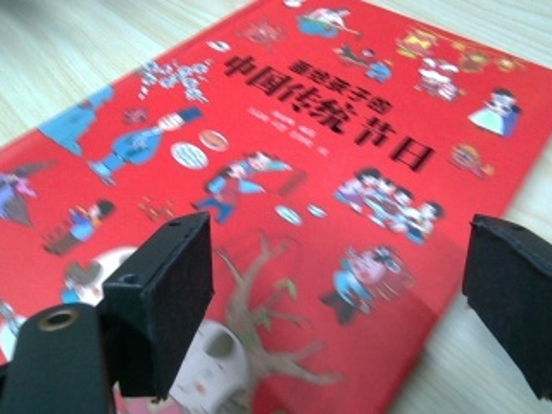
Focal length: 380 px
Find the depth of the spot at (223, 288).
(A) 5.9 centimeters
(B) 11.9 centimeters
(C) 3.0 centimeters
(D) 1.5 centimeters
(B)

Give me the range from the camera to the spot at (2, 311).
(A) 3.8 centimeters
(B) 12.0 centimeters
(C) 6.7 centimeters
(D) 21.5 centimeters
(B)

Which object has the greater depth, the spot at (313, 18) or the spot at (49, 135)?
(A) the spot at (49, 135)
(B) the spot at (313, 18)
(B)

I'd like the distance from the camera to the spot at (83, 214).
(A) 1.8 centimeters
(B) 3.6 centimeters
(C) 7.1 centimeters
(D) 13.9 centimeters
(D)

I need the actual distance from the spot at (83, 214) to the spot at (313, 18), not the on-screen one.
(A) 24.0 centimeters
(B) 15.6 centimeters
(B)

